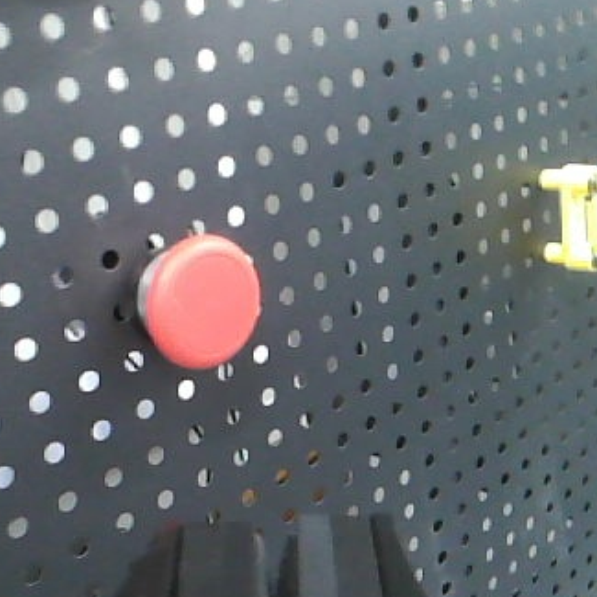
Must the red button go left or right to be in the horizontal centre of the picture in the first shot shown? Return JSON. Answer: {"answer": "right"}
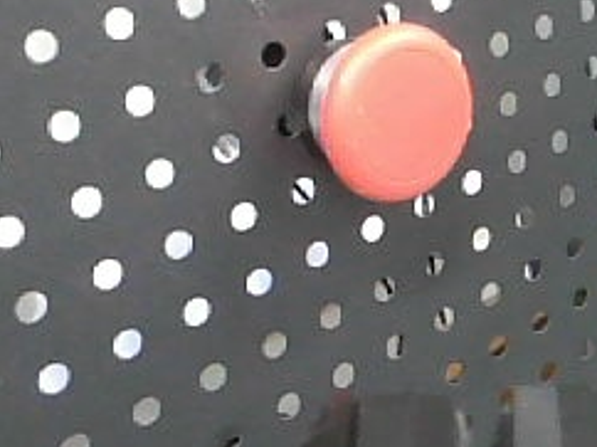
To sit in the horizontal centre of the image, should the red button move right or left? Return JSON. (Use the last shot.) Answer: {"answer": "left"}
